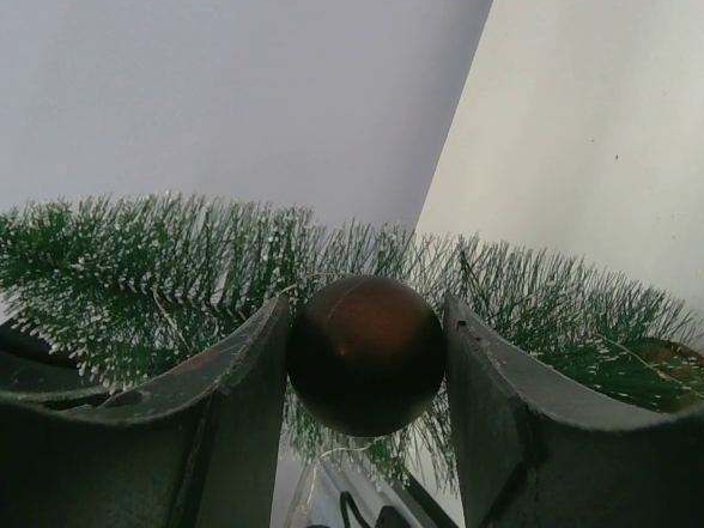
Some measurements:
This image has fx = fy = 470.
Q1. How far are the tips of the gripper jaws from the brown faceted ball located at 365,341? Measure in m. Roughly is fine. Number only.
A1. 0.02

